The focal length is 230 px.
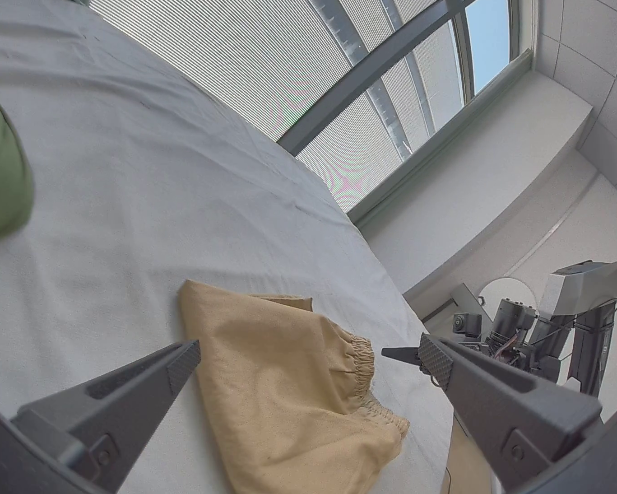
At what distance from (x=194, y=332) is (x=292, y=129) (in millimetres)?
1441

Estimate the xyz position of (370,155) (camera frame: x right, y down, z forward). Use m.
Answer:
(0.499, -0.721, 1.734)

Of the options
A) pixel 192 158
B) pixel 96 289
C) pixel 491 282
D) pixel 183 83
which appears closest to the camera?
pixel 96 289

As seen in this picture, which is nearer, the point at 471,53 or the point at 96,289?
the point at 96,289

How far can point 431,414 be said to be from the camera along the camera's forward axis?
46.3 cm

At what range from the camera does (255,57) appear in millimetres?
907

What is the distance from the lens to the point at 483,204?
5.487 feet

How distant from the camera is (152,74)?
1.523 feet

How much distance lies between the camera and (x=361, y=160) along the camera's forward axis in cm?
173.2

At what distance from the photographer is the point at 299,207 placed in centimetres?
73.4

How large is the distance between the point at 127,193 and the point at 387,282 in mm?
1021

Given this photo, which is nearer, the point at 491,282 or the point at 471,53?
the point at 471,53

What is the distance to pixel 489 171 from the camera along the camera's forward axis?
165.9 cm

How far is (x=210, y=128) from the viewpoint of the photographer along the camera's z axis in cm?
56.5

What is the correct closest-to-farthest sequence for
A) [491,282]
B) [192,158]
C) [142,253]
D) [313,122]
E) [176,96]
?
[142,253] < [192,158] < [176,96] < [313,122] < [491,282]

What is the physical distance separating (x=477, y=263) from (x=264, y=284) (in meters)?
2.586

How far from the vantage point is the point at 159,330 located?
0.173 m

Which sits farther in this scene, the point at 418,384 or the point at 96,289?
the point at 418,384

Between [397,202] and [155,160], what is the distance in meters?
2.046

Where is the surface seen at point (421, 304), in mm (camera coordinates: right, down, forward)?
(1207, 628, 2351)

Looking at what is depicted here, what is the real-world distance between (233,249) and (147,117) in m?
0.306

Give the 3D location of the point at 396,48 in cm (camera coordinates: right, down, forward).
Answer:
(54.8, -119.3, 106.7)

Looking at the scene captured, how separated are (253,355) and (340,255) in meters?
0.553
